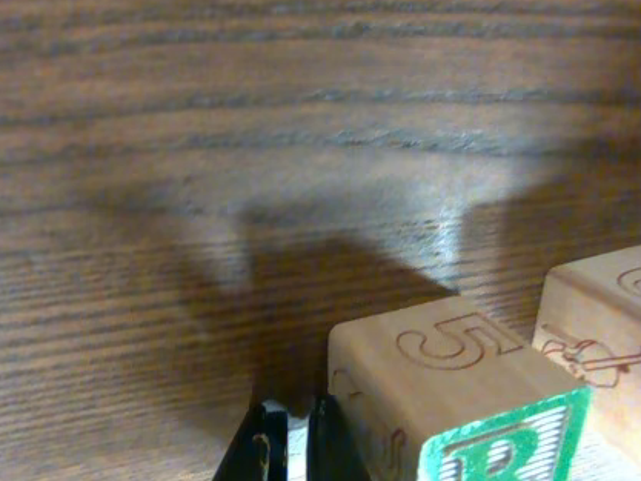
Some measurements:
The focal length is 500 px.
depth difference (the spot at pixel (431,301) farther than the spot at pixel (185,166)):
28 mm.
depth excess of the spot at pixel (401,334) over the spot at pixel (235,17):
22 mm.
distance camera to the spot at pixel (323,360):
96 mm.
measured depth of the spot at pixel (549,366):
83 mm.
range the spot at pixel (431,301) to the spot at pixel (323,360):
24 mm.
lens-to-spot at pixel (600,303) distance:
101 mm.
